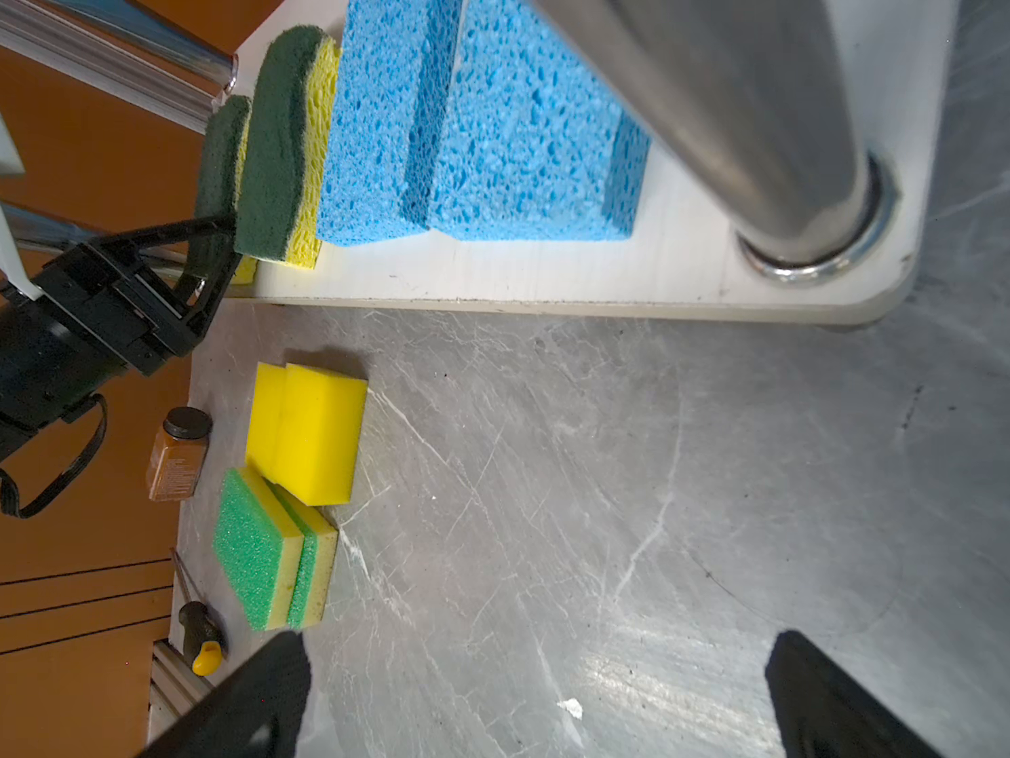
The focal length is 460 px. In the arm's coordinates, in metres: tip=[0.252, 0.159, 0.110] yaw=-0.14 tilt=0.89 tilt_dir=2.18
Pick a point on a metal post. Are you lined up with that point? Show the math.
Metal post: at (724, 72)
Where the gripper would land, going straight down: (710, 569)
Gap right in the picture ≈ 0.052 m
Gap up in the picture ≈ 0.076 m
Picture right, in the arm's axes = (cos(yaw), sin(yaw)) = (cos(-0.14), sin(-0.14)) = (0.990, -0.140)
Picture up, in the arm's axes = (-sin(yaw), cos(yaw)) = (0.140, 0.990)
Move = gap right * picture right + gap up * picture up = 0.052 * (0.990, -0.140) + 0.076 * (0.140, 0.990) = (0.062, 0.068) m
Goal = tip + move = (0.252, 0.159) + (0.062, 0.068) = (0.314, 0.227) m
Distance to move = sqrt(0.062^2 + 0.068^2) = 0.092 m
Lined up (within 0.02 m)? 0.092 >= 0.02, so no
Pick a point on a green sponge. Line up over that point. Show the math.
Green sponge: at (258, 535)
Where the gripper would land, going straight down: (710, 569)
Gap right in the picture ≈ -0.305 m
Gap up in the picture ≈ -0.010 m, ignoring height (the point only appears above the landing spot because of the viewpoint)
Picture right, in the arm's axes = (cos(yaw), sin(yaw)) = (cos(-0.14), sin(-0.14)) = (0.990, -0.140)
Picture up, in the arm's axes = (-sin(yaw), cos(yaw)) = (0.140, 0.990)
Move = gap right * picture right + gap up * picture up = -0.305 * (0.990, -0.140) + (-0.010) * (0.140, 0.990) = (-0.303, 0.033) m
Goal = tip + move = (0.252, 0.159) + (-0.303, 0.033) = (-0.051, 0.192) m
Distance to move = sqrt((-0.303)^2 + 0.033^2) = 0.305 m
Lined up to begin with (within 0.02 m)? 0.305 >= 0.02, so no
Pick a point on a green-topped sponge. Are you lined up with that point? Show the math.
Green-topped sponge: at (321, 535)
Where the gripper would land, going straight down: (710, 569)
Gap right in the picture ≈ -0.276 m
Gap up in the picture ≈ -0.011 m, ignoring height (the point only appears above the landing spot because of the viewpoint)
Picture right, in the arm's axes = (cos(yaw), sin(yaw)) = (cos(-0.14), sin(-0.14)) = (0.990, -0.140)
Picture up, in the arm's axes = (-sin(yaw), cos(yaw)) = (0.140, 0.990)
Move = gap right * picture right + gap up * picture up = -0.276 * (0.990, -0.140) + (-0.011) * (0.140, 0.990) = (-0.275, 0.028) m
Goal = tip + move = (0.252, 0.159) + (-0.275, 0.028) = (-0.023, 0.187) m
Distance to move = sqrt((-0.275)^2 + 0.028^2) = 0.276 m
Lined up (within 0.02 m)? 0.276 >= 0.02, so no
